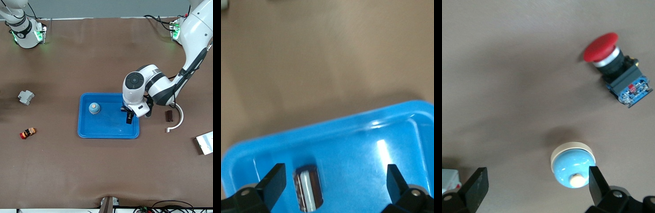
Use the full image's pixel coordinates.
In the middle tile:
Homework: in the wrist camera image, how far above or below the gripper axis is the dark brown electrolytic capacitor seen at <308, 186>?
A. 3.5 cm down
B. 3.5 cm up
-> A.
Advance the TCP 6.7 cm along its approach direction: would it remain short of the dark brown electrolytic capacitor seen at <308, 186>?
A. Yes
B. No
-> B.
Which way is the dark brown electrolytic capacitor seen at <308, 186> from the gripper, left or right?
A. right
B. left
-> B.
